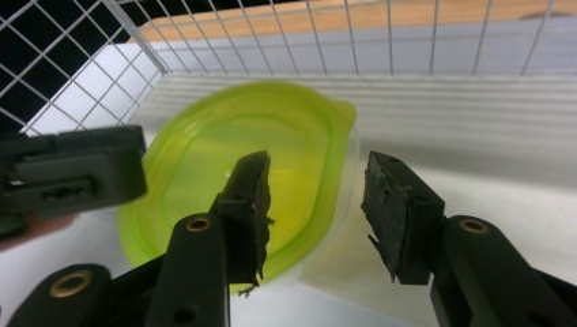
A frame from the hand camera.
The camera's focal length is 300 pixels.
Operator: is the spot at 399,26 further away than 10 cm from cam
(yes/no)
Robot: Yes.
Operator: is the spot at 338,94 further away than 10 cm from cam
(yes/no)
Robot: Yes.
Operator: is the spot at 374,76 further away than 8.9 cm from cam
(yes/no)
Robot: Yes.
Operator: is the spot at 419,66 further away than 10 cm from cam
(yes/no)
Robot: Yes.
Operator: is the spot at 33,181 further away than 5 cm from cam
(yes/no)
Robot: Yes.
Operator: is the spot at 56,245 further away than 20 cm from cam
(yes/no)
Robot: Yes.
